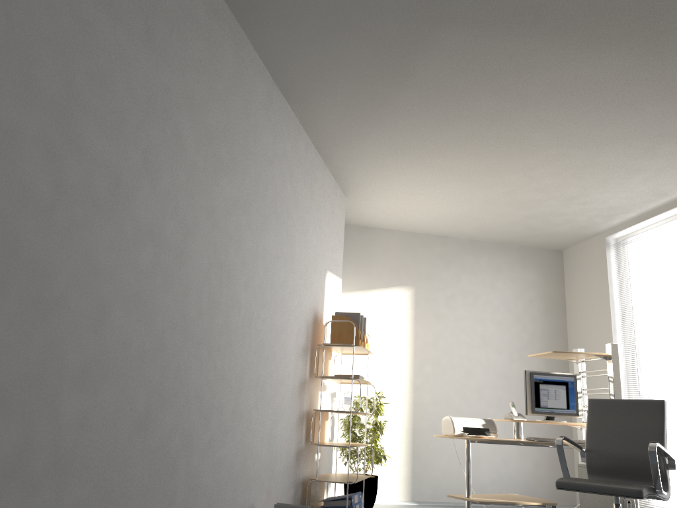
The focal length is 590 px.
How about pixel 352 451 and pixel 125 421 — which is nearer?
pixel 125 421

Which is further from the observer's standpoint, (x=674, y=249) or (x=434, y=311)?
(x=434, y=311)

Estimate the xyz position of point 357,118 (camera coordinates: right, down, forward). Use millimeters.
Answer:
(141, -1013, 4394)

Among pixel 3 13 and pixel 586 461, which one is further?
pixel 586 461

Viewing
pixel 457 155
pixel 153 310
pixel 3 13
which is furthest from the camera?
pixel 457 155

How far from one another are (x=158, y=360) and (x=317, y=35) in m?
2.09

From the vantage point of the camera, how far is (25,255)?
1.79 meters

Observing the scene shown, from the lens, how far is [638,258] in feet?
20.2

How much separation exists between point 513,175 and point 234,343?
10.3 ft

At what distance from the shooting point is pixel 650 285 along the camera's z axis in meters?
5.95

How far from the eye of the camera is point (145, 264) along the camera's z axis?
2.42 m

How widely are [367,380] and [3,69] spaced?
3865 mm

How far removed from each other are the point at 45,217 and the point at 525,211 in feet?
16.8

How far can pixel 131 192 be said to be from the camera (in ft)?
7.65

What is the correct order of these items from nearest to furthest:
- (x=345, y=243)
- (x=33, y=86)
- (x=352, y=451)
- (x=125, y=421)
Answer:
(x=33, y=86) < (x=125, y=421) < (x=352, y=451) < (x=345, y=243)

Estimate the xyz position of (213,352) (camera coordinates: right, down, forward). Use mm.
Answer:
(-643, 504, 3010)

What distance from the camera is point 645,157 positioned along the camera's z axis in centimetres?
476

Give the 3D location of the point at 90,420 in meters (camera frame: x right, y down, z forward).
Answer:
(-0.87, 0.59, 2.07)

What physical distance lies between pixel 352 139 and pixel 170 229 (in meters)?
2.42

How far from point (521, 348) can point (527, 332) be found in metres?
0.21

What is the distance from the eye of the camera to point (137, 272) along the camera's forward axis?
2363 millimetres

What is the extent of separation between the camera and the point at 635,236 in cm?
623

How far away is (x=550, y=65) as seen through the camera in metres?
3.62
